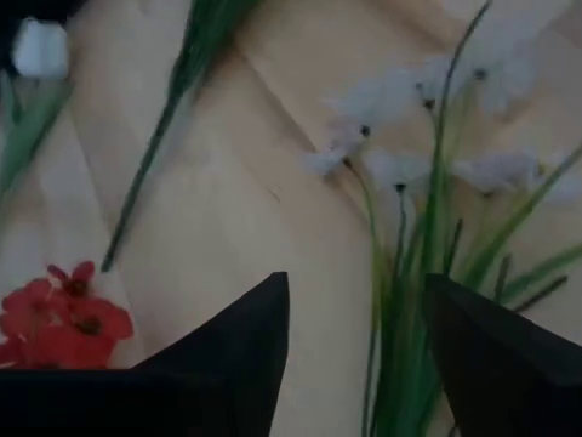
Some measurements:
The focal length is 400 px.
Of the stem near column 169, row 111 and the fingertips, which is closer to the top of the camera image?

The stem near column 169, row 111.

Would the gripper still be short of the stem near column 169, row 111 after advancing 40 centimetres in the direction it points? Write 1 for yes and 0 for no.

0

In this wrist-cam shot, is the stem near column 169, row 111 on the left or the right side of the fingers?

Left.

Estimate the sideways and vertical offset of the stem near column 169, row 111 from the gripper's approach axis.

Left by 10.8 centimetres and up by 3.3 centimetres.

